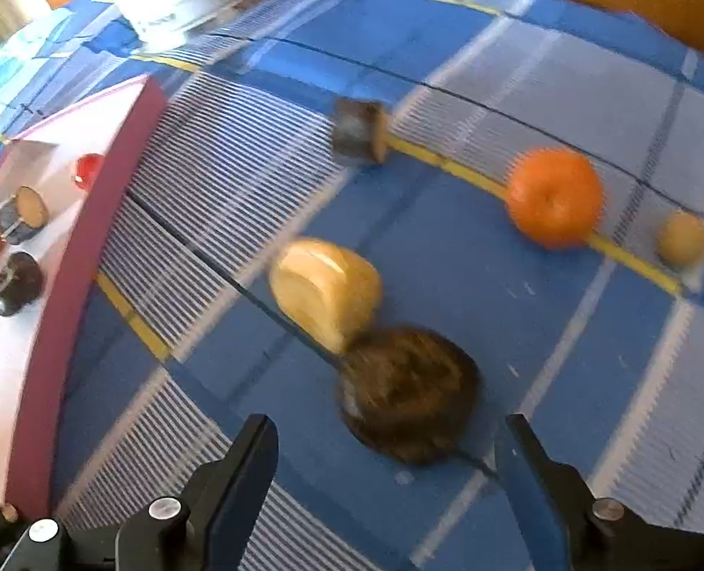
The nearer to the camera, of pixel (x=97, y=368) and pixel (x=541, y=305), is pixel (x=541, y=305).
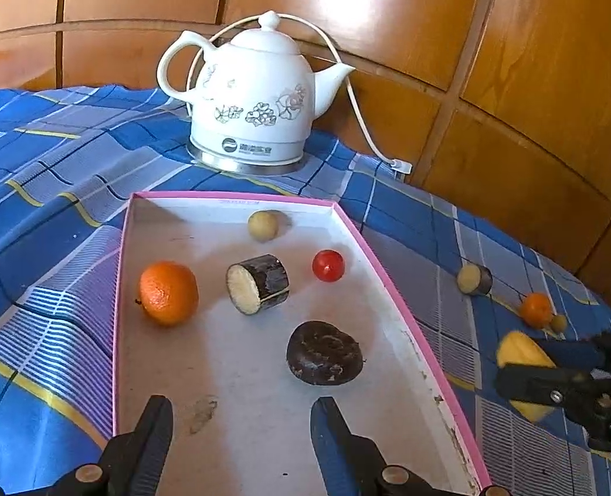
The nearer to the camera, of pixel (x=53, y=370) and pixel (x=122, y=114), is pixel (x=53, y=370).
